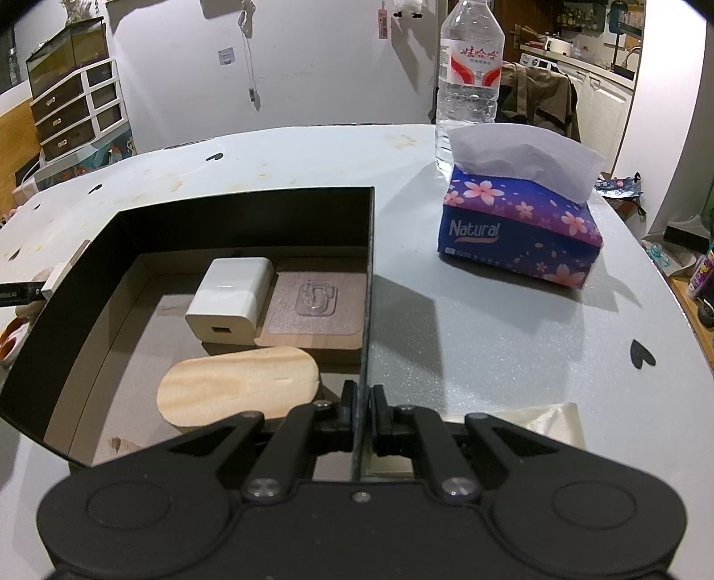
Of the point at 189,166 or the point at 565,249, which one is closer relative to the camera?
the point at 565,249

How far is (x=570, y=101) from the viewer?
27.49 inches

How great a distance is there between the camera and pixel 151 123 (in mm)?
899

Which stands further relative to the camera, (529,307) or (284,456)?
(529,307)

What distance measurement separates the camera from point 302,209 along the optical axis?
0.193 meters

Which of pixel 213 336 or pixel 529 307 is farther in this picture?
pixel 529 307

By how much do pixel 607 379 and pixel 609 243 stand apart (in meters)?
0.167

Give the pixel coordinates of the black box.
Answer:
(250,201)

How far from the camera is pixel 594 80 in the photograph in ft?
3.845

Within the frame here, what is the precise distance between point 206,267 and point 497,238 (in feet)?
0.691

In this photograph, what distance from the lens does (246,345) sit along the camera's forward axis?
0.613ft

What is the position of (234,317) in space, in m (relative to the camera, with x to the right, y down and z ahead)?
(-0.070, 0.005, 0.172)

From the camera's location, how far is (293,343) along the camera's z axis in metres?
0.173

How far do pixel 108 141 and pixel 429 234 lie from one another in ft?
3.981

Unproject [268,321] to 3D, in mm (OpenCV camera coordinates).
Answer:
(-54, 7, 182)

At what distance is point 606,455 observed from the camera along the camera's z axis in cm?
13.3

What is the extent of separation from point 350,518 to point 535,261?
0.212 metres

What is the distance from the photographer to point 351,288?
197 mm
